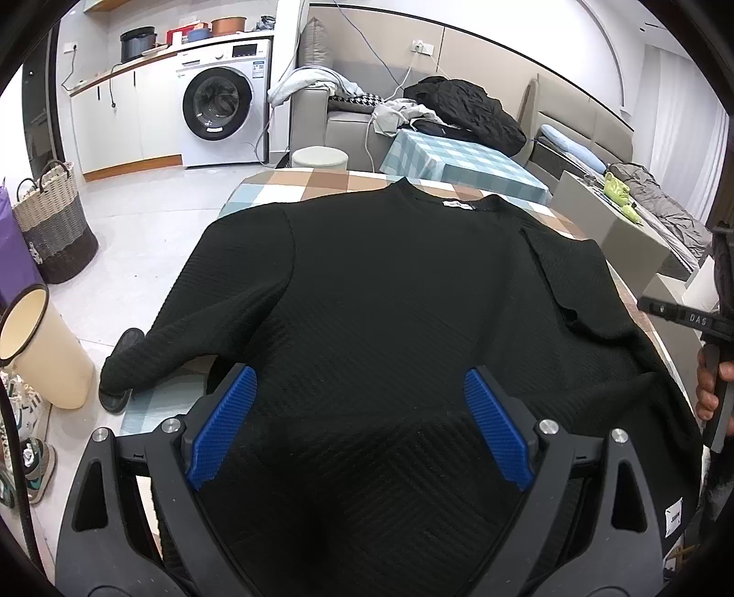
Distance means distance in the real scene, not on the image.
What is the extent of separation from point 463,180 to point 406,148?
1.329ft

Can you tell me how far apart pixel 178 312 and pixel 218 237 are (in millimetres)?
125

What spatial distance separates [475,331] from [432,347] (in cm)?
5.5

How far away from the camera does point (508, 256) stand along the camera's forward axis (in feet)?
1.250

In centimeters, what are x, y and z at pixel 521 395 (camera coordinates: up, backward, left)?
(-9.3, -21.1, -14.6)

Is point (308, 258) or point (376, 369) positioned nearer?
point (376, 369)

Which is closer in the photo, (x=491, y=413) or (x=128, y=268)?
(x=491, y=413)

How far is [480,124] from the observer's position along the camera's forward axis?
147.9cm

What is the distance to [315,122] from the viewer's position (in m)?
1.492

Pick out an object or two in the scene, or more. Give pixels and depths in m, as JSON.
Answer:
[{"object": "black sweater", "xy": [390, 299], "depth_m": 0.287}, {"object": "checkered desk", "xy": [320, 182], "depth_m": 0.500}]

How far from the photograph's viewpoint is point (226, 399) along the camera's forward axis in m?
0.088

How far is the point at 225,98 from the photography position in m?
1.607

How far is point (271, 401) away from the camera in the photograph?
188 millimetres

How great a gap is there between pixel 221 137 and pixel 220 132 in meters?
0.042

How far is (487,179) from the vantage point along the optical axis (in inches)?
42.06

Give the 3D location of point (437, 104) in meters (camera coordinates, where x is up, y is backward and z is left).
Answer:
(1.160, -1.461, -0.506)

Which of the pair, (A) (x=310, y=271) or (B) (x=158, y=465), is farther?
(A) (x=310, y=271)

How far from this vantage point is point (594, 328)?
0.918ft
